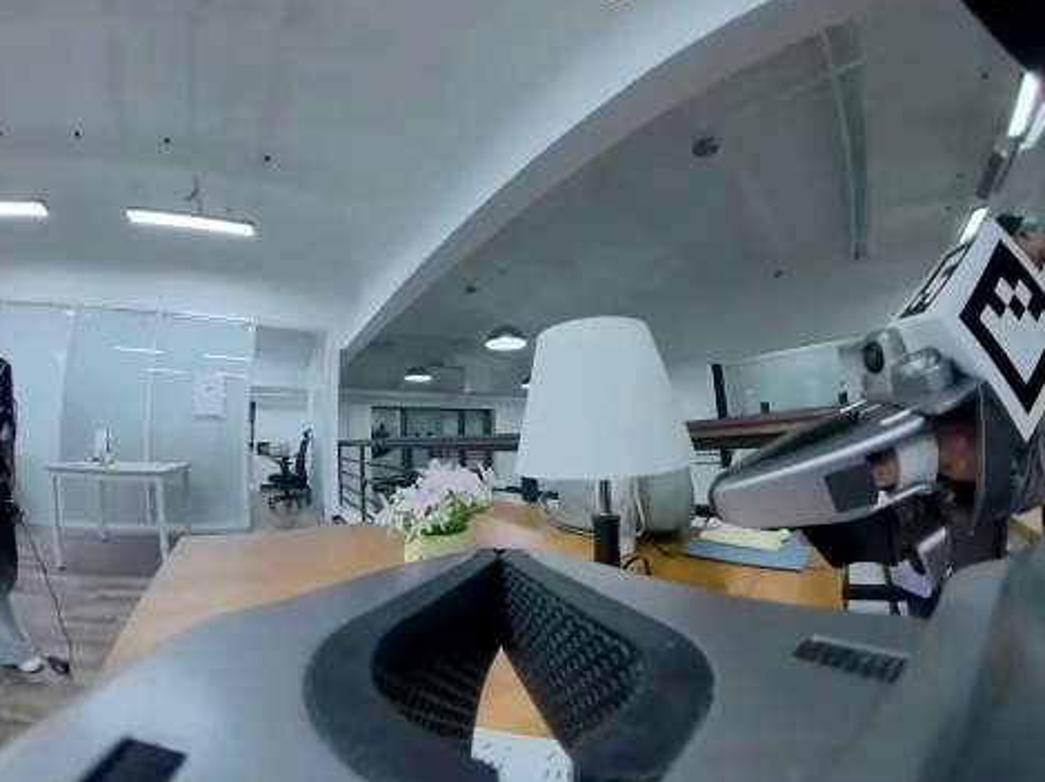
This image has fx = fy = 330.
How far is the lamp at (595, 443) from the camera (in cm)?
34.6
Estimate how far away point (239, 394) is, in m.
3.25
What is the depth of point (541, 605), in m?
0.08
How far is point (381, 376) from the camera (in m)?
5.31
